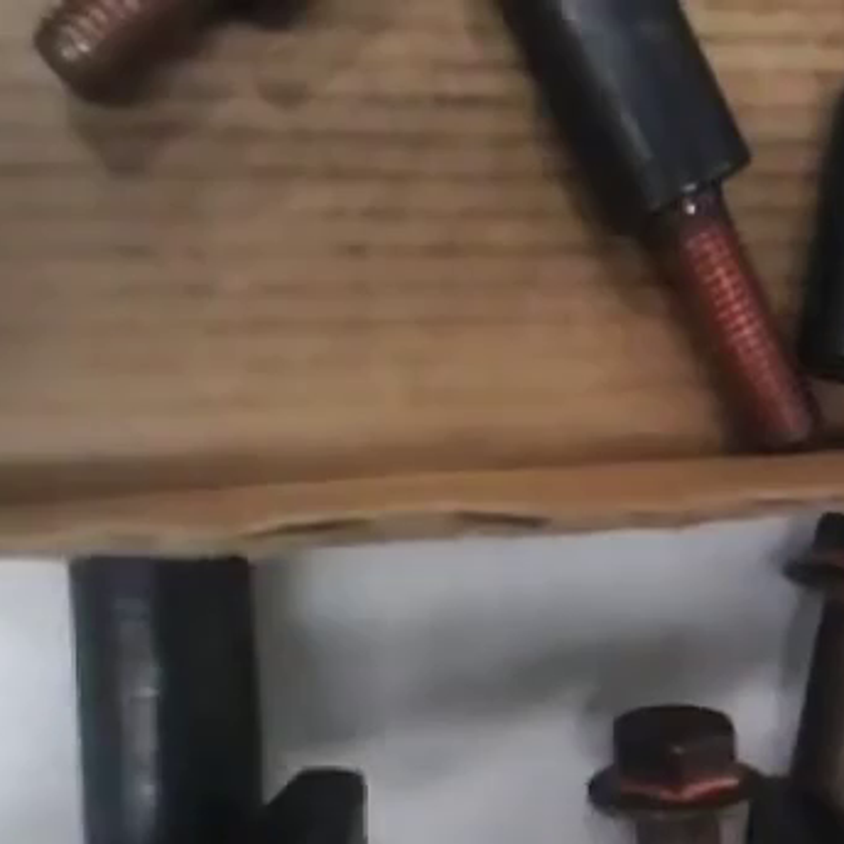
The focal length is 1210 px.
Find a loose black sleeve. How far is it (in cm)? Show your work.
Position in the image: (163, 712)
Edges: (79, 723), (258, 714)
Size in pixels = √((258 − 79)² + (723 − 714)²) = 179 px
Physical size ≈ 1.7 cm
Distance = focal length × physical size / size in pixels = 1210 × 1.7 / 179 = 11.5 cm
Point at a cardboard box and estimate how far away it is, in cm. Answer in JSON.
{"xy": [496, 491], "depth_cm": 11.5}
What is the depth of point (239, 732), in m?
0.125
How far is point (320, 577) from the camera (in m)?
0.138
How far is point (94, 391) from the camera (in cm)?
12.9
